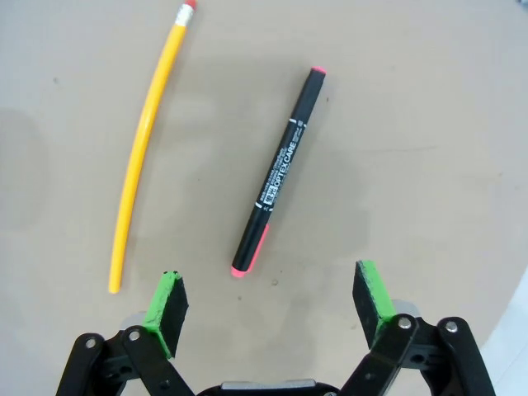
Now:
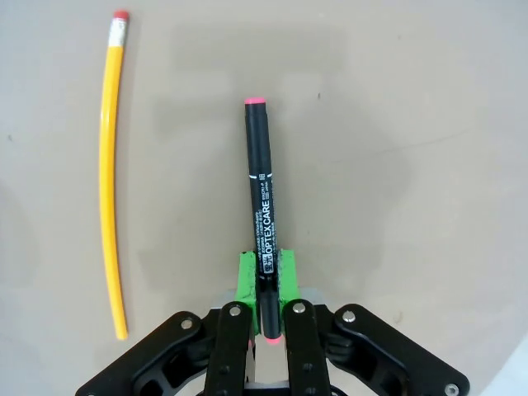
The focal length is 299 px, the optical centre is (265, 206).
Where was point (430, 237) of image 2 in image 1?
[400, 232]
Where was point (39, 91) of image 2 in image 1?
[98, 46]
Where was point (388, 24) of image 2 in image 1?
[388, 57]
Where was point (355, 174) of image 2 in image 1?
[348, 167]
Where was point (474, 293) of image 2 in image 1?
[434, 295]
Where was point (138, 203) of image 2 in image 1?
[166, 160]
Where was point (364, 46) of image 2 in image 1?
[368, 70]
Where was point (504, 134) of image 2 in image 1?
[468, 158]
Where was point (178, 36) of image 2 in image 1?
[232, 32]
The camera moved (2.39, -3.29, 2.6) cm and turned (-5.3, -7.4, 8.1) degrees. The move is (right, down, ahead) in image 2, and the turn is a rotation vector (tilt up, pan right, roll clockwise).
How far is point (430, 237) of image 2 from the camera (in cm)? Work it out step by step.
In image 1: (400, 232)
Lens distortion: too large to triangulate
Depth by eye ≈ 16.0 cm
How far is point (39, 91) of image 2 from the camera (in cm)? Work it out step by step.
In image 1: (98, 46)
Lens distortion: too large to triangulate
Depth by eye ≈ 11.2 cm
